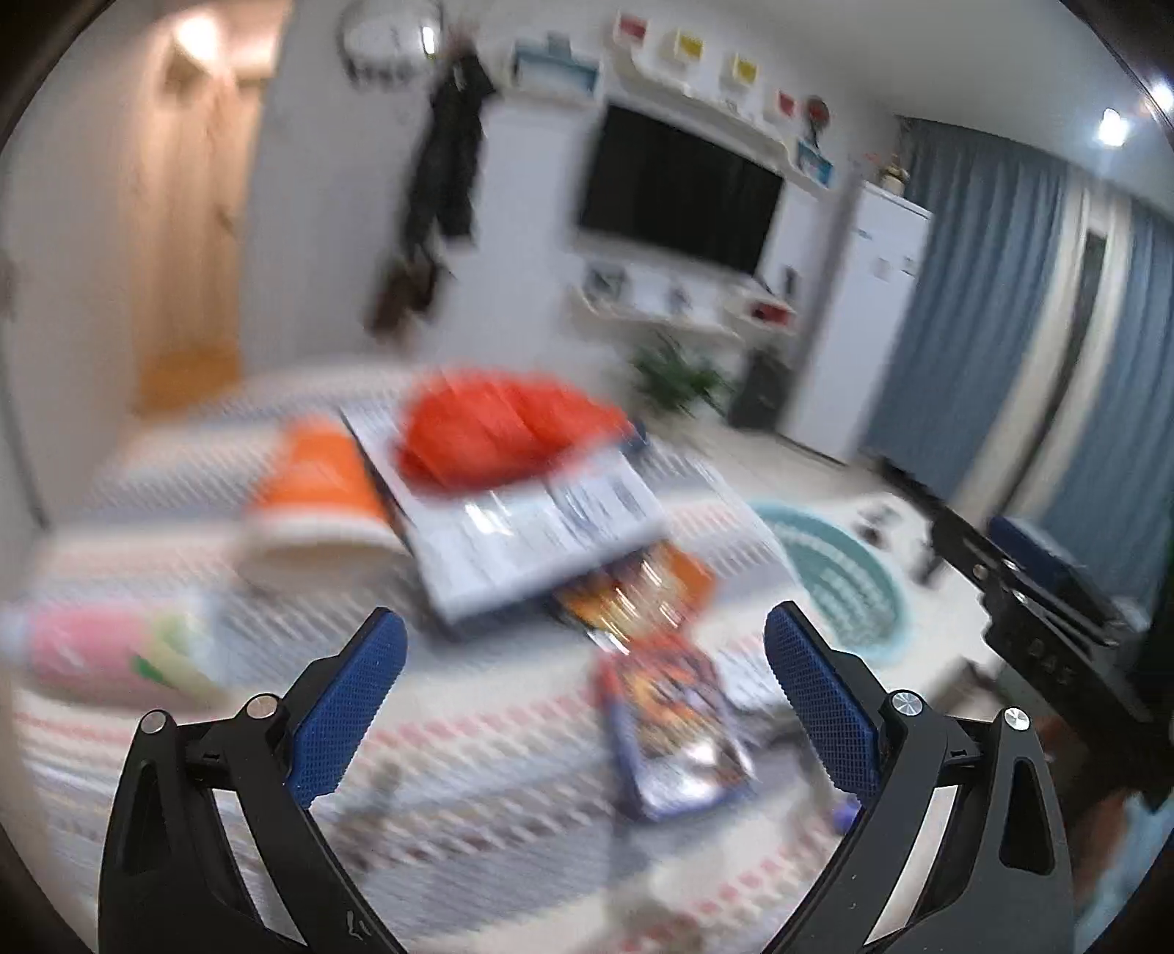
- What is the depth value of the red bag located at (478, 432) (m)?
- approximately 0.244 metres
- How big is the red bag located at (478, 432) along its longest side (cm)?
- approximately 13.5 centimetres
